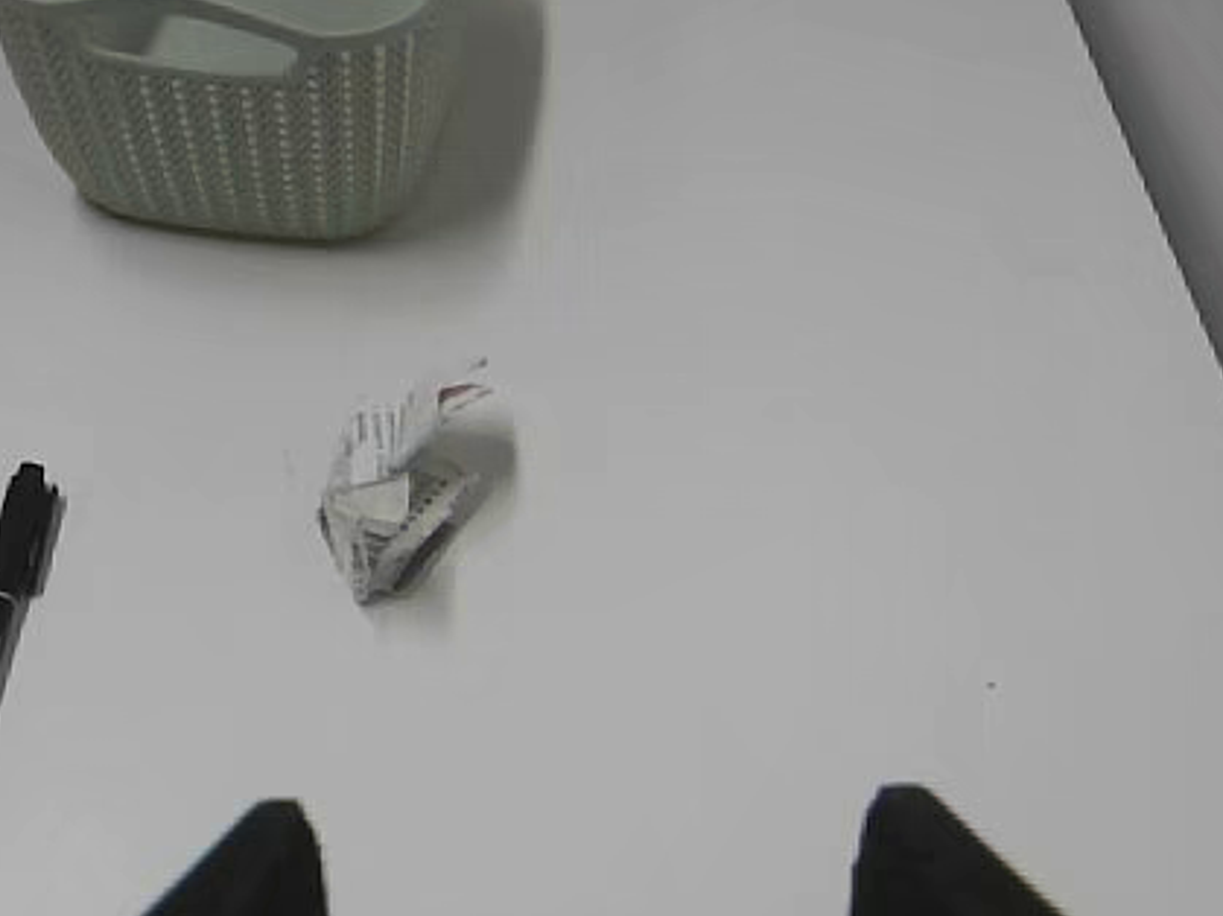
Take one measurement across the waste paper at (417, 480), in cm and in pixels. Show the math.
True size: about 4.5 cm
Edges: (336, 453), (471, 498)
Apparent size = sqrt((471 - 336)^2 + (498 - 453)^2) = 142 px
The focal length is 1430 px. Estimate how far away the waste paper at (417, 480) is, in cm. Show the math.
Distance from the camera = focal length * true size / apparent size = 1430 * 4.5 / 142 = 45.3 cm
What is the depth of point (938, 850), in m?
0.106
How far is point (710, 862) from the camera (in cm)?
37.5
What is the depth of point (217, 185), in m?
0.481
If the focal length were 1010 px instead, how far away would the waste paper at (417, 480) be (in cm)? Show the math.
Distance from the camera = focal length * true size / apparent size = 1010 * 4.5 / 142 = 32.0 cm
